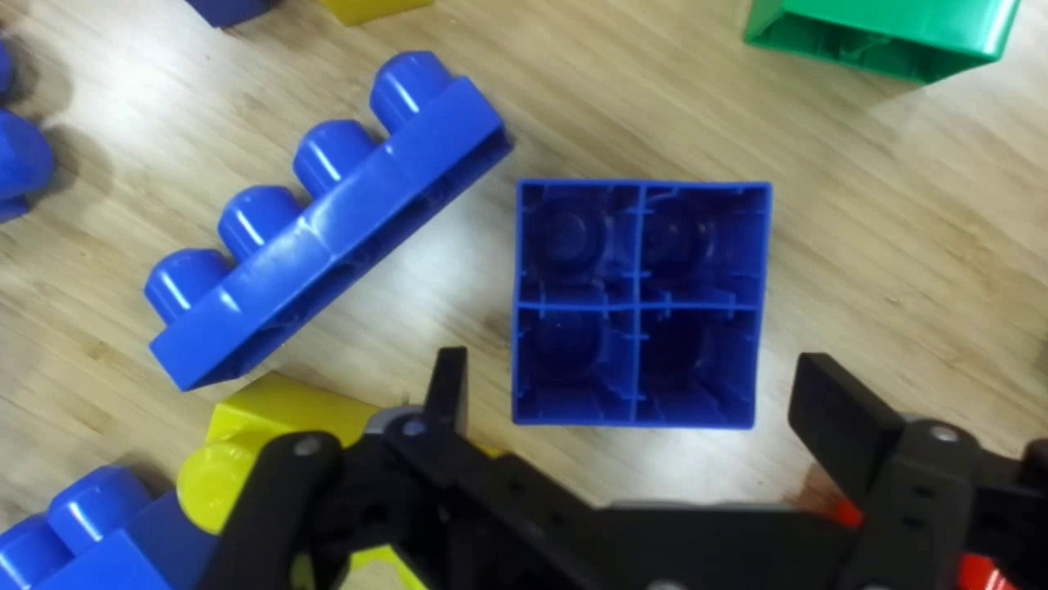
Input: If the green brick near (914, 39) and the small blue brick near (115, 539) swapped places, on which side of the small blue brick near (115, 539) would the green brick near (914, 39) then be in the image, right or left?
Output: Left
Input: If this photo were rotated a quarter turn counterclockwise, would the green brick near (914, 39) end up below or above the blue block near (639, 296)?
Output: Above
Input: To wedge a folded napkin into the gap between the small blue brick near (115, 539) and the blue block near (639, 296), which side of the blue block near (639, 296) should it go against, from the camera's view: left or right?
Output: Left
Input: If you slide a card upward over the picture from the bottom, which of the small blue brick near (115, 539) or the green brick near (914, 39) disappears sooner?
Output: The small blue brick
